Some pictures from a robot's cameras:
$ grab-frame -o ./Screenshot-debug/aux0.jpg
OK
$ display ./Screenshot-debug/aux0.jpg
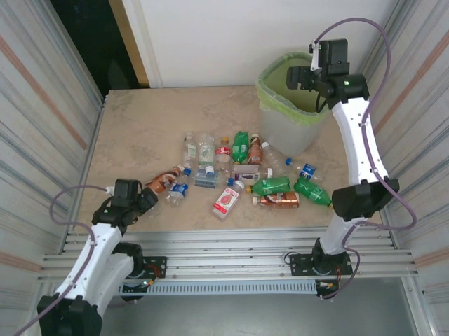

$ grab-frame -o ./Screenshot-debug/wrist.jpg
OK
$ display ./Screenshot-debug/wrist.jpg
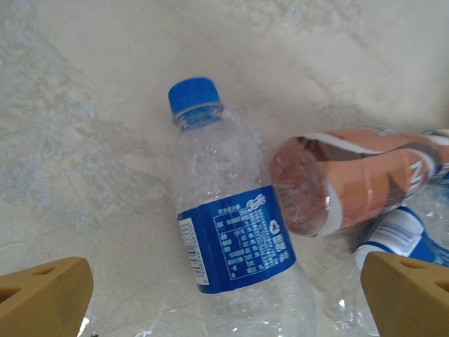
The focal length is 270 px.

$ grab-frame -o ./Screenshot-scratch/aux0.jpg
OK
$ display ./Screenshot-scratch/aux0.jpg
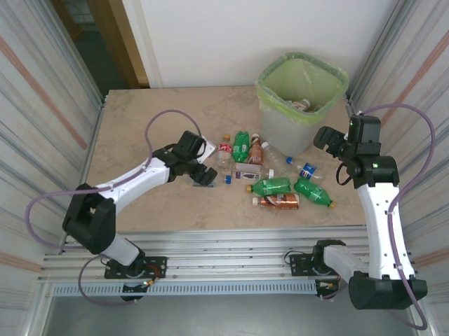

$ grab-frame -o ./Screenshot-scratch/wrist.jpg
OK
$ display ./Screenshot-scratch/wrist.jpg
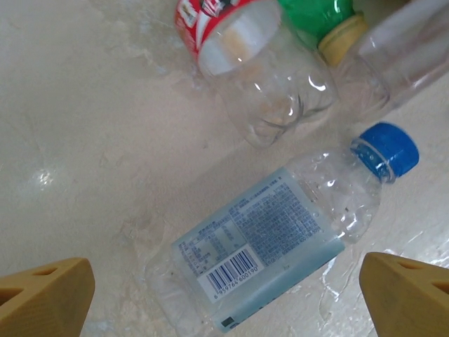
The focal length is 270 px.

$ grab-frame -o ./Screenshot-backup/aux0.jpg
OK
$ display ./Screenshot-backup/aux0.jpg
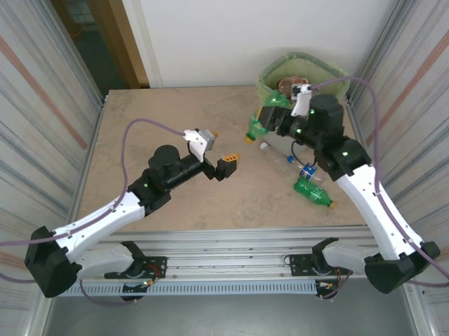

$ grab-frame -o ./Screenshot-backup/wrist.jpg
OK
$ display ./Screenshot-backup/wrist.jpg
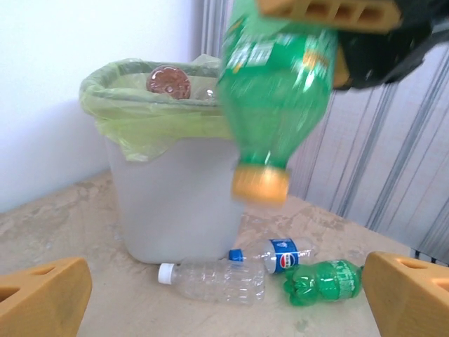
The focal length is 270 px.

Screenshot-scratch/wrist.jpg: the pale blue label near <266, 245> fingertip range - 4.8 centimeters
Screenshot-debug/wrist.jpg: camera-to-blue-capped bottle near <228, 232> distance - 12.7 centimeters
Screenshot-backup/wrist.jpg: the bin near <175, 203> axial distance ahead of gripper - 25.4 centimeters
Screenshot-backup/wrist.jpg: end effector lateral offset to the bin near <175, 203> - left 6.8 centimeters
